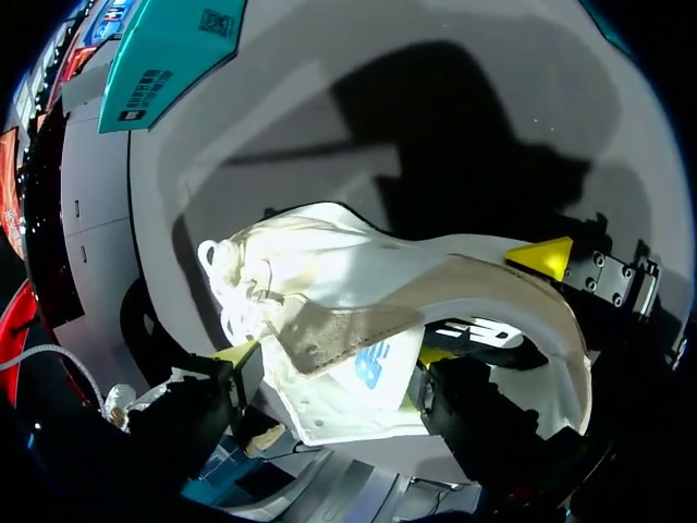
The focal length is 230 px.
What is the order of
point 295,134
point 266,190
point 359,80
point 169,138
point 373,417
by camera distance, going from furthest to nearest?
1. point 169,138
2. point 266,190
3. point 295,134
4. point 359,80
5. point 373,417

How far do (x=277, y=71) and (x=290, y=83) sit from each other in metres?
0.03

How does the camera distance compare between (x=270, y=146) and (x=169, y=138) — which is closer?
(x=270, y=146)

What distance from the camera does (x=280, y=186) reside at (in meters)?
0.19

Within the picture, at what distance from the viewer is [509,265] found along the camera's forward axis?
95 mm

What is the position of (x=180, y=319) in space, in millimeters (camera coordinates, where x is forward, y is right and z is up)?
(462, -402, -148)

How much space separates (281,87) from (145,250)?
0.63m

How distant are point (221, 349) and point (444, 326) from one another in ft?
1.31

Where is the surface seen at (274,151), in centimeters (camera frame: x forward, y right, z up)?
(18.5, -5.9, 9.8)

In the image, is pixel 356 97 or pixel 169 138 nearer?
pixel 356 97

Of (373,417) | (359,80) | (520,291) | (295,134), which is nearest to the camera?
(520,291)

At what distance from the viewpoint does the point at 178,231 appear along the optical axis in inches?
12.82

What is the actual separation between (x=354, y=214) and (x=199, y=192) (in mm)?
228

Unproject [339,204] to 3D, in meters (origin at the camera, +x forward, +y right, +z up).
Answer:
(0.172, -0.001, 0.043)

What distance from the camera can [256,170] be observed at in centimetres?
20.1

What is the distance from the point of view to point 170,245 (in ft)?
1.18

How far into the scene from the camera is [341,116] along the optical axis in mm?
148

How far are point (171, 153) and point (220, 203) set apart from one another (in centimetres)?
19.0

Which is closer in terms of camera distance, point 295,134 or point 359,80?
point 359,80

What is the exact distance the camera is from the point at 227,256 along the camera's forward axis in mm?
153

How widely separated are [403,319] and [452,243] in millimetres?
76

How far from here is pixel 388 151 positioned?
0.468 ft

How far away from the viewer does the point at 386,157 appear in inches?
5.69
